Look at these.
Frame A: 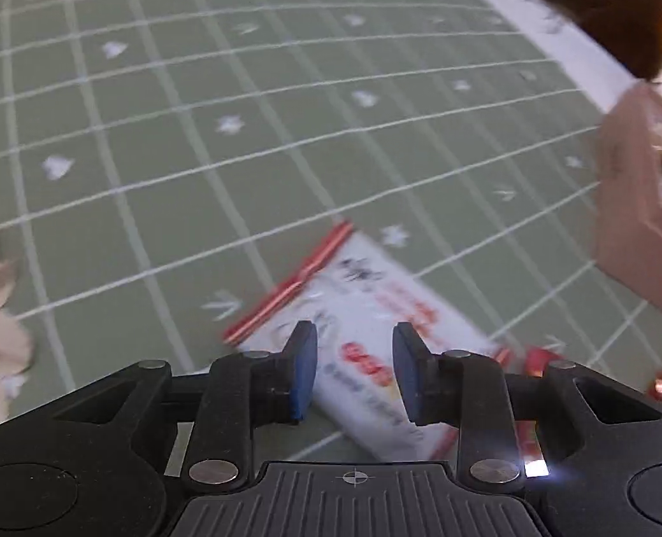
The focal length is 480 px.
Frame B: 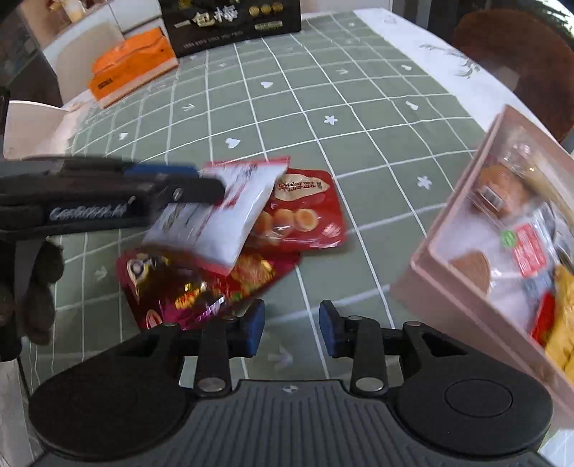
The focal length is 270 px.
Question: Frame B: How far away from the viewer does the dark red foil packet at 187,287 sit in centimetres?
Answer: 16.3 cm

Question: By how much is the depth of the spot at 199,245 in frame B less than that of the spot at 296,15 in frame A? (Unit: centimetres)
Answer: 18.6 cm

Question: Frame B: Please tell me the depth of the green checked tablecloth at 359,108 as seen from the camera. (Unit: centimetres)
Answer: 25.2 cm

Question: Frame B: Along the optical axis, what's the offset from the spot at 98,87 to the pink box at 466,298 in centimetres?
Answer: -19.3 cm

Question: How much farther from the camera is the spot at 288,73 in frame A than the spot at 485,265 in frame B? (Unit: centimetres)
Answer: 14.9 cm

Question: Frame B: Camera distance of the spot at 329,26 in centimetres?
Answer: 36.7 cm

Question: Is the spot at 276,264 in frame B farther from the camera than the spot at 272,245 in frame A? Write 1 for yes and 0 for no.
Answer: 0

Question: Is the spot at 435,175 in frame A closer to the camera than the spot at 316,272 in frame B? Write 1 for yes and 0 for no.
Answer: 0

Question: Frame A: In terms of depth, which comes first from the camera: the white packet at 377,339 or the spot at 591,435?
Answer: The spot at 591,435

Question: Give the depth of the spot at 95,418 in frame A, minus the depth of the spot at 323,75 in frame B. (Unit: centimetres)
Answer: -20.6 cm

